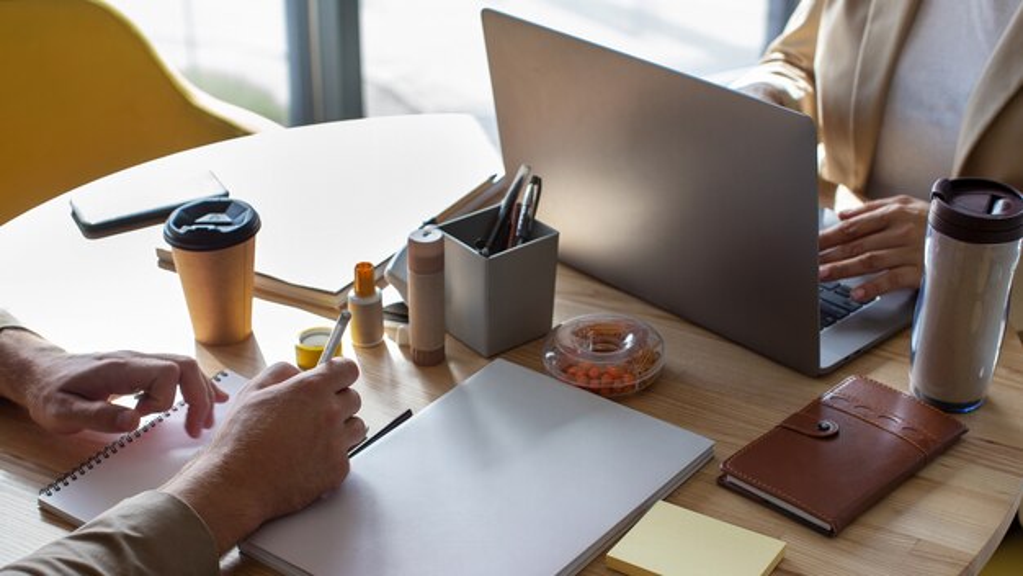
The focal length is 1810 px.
* **lens-to-laptop distance:** 1.58 m.
* **the black cup lid at pixel (x=211, y=225) z-depth:** 1.57 m.
* **direct distance the brown leather notebook at pixel (x=842, y=452)–the spiral notebook at pixel (x=131, y=462):** 0.56 m.
* **viewer distance to the spiral notebook at pixel (x=131, y=462):** 1.44 m.
